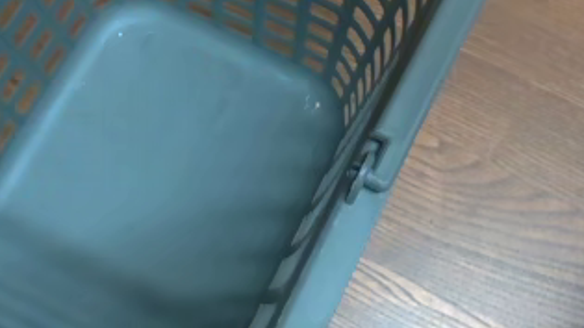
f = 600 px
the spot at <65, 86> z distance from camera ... 48.3 cm.
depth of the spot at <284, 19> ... 43.4 cm.
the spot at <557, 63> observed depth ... 54.3 cm.
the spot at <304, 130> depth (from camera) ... 48.0 cm.
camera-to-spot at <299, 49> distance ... 46.1 cm.
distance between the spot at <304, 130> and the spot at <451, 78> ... 15.3 cm.
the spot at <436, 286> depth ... 48.7 cm.
